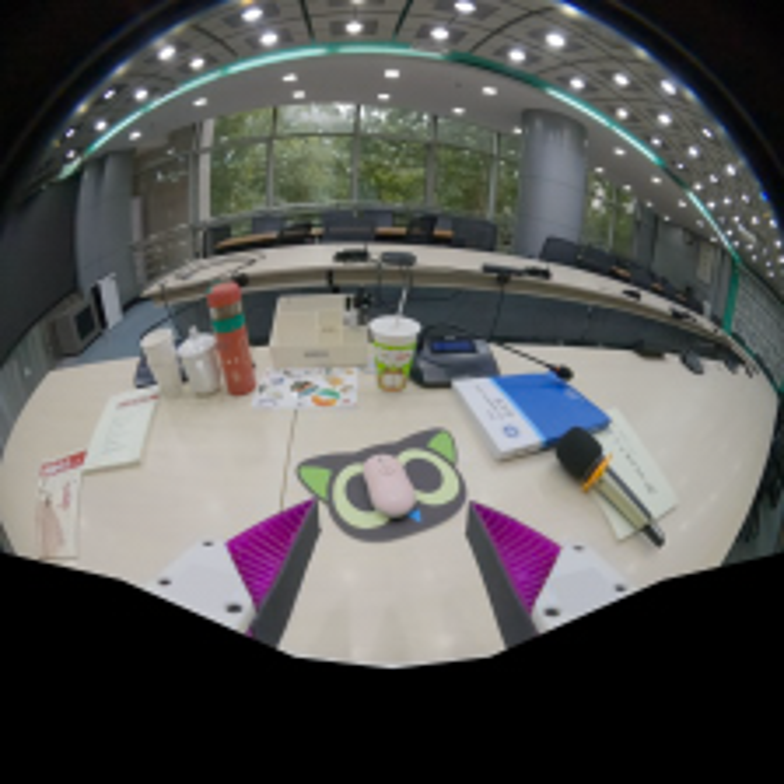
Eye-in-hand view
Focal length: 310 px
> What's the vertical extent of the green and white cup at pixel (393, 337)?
13.5 centimeters
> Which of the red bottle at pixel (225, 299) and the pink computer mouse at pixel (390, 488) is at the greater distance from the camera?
the red bottle
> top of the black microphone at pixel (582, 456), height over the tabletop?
6.9 centimeters
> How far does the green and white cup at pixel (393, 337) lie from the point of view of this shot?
51.6 centimeters
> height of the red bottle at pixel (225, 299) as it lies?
21.0 centimeters
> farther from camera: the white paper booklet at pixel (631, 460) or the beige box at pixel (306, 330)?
the beige box
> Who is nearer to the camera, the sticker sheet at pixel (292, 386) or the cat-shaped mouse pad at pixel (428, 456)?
the cat-shaped mouse pad
